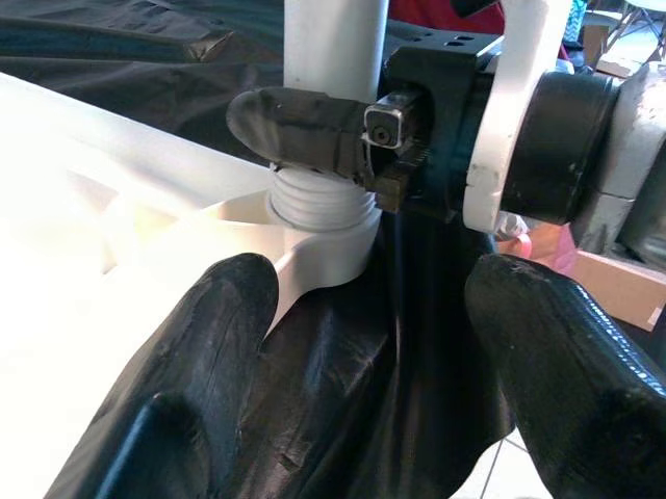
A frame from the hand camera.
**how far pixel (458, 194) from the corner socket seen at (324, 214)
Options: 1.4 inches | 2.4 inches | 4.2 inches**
2.4 inches

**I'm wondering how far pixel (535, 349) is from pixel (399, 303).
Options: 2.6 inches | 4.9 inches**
4.9 inches

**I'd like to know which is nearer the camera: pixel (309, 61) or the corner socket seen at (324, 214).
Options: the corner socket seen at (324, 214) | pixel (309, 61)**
pixel (309, 61)

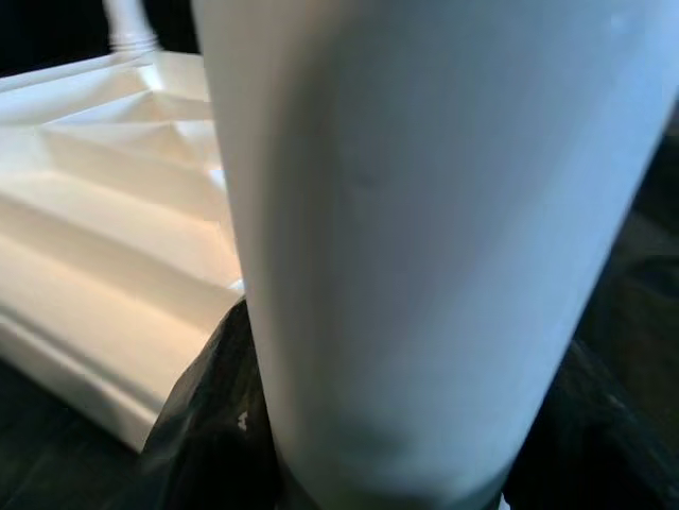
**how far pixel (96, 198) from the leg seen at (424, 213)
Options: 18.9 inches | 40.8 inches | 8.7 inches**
8.7 inches

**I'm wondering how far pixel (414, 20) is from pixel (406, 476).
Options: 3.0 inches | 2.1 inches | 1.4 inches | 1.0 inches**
2.1 inches

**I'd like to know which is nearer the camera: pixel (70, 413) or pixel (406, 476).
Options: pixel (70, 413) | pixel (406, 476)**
pixel (406, 476)

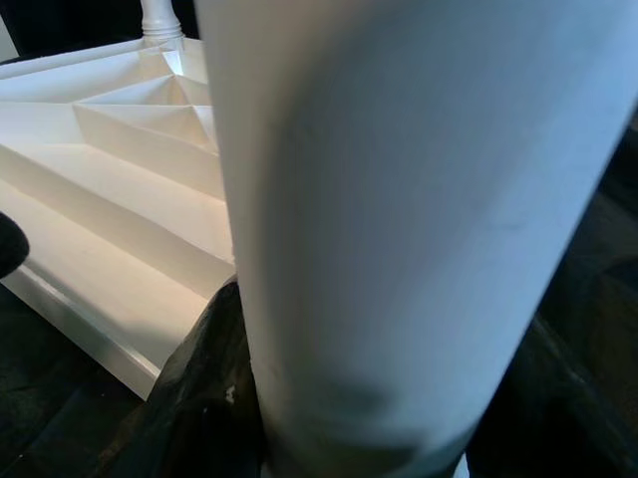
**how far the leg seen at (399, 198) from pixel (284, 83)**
0.7 inches

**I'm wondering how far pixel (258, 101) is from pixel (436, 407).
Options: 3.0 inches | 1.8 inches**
1.8 inches

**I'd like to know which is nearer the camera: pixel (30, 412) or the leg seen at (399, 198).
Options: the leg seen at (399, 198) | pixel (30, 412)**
the leg seen at (399, 198)

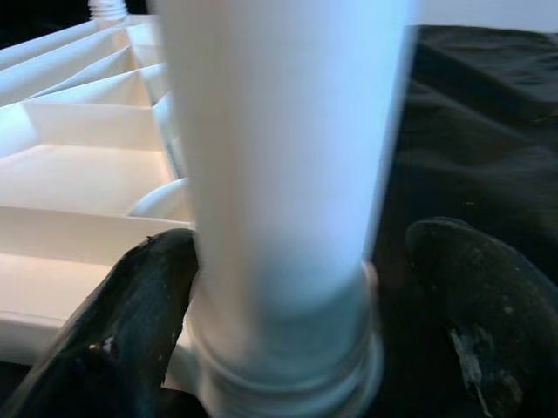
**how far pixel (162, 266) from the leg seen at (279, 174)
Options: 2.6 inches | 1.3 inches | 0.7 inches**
1.3 inches

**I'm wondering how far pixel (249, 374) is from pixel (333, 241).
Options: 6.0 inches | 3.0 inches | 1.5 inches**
1.5 inches

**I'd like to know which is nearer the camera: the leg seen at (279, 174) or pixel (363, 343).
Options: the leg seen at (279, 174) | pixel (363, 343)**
the leg seen at (279, 174)

